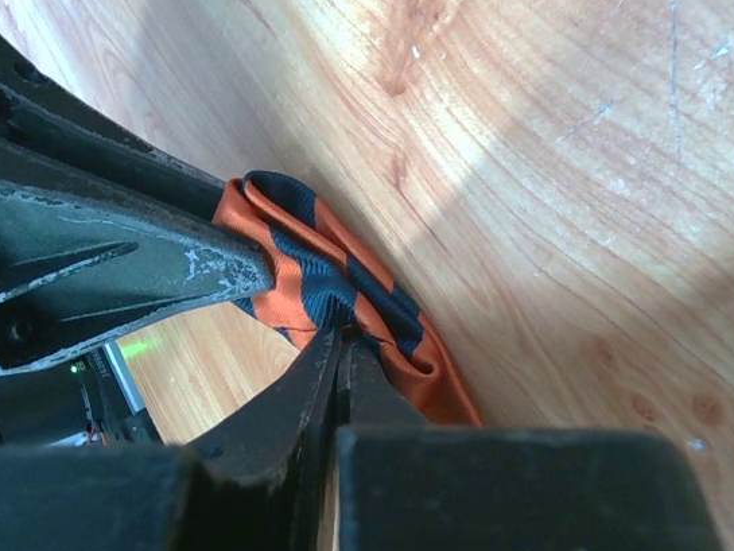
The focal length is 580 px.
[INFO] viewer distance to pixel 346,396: 10cm.
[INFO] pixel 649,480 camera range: 3cm.
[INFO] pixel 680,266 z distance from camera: 9cm.
